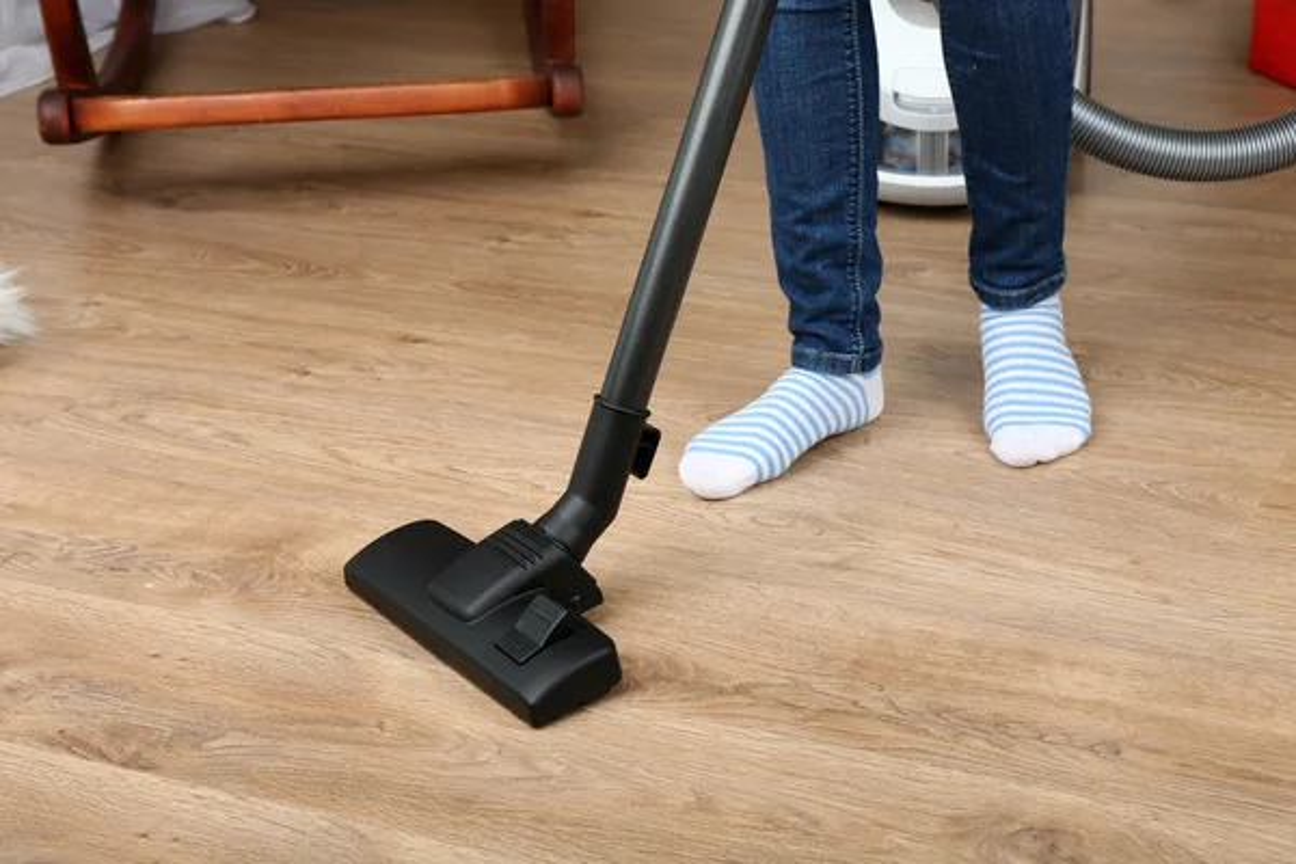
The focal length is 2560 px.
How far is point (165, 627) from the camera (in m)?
2.156
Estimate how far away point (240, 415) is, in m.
2.491
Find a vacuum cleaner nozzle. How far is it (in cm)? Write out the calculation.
Location: (495, 612)
Edge pixels: (370, 545), (618, 681)
Size in pixels = sqrt((618 - 370)**2 + (681 - 545)**2) = 283 px
Physical size ~ 23.0 cm
Depth = focal length * physical size / size in pixels = 2560 * 23.0 / 283 = 208.1 cm
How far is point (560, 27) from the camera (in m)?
3.068
